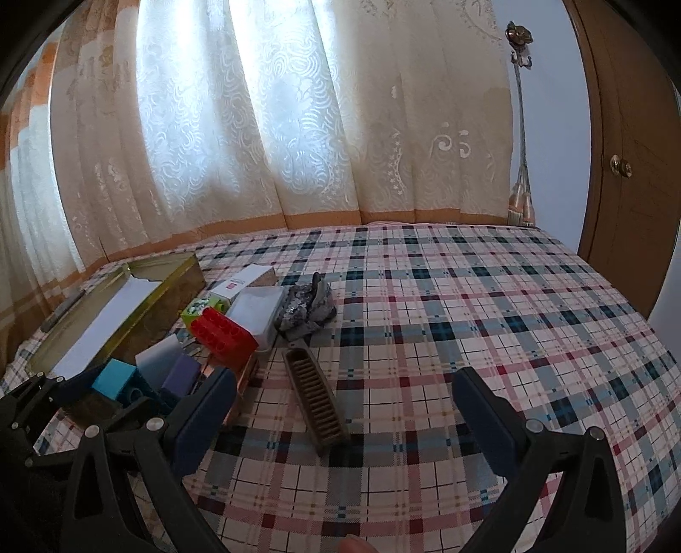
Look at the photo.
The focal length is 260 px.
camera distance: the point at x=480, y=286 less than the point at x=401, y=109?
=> yes
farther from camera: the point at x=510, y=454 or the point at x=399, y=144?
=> point at x=399, y=144
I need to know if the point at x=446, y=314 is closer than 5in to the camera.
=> no
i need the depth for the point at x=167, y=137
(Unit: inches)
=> 14.8
